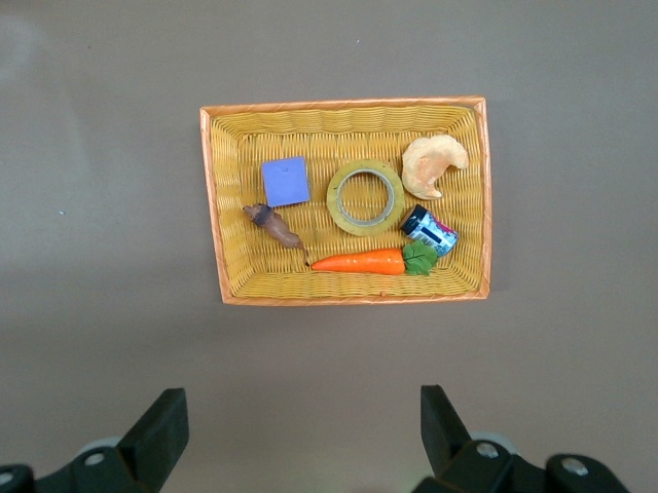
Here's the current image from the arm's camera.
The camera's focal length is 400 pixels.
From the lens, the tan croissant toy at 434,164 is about 56.0 centimeters away.
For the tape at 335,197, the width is 11.2 centimeters.
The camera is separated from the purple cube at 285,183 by 55.8 centimeters.
